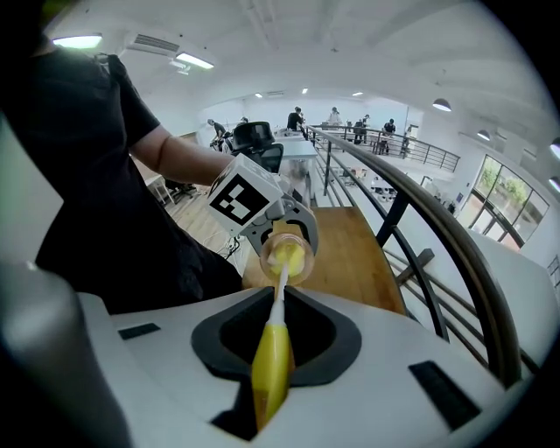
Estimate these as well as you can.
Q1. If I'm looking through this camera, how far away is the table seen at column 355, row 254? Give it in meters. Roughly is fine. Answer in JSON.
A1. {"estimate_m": 0.52}

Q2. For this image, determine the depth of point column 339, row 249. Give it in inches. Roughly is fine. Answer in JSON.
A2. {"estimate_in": 22}

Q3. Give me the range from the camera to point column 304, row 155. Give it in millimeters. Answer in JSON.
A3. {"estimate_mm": 1733}

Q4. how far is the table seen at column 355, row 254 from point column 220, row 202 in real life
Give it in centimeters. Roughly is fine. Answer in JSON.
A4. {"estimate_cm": 58}

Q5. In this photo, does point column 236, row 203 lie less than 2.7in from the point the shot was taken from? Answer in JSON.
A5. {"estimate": false}

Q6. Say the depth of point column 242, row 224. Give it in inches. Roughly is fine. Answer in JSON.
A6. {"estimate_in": 7}

